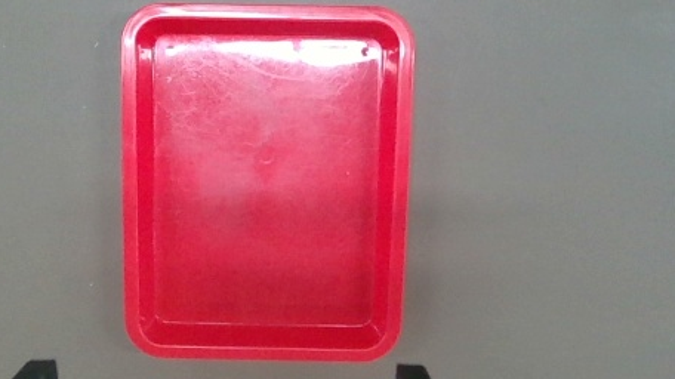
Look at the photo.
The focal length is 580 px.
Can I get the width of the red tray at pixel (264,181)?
I'd put it at 10.4 inches.

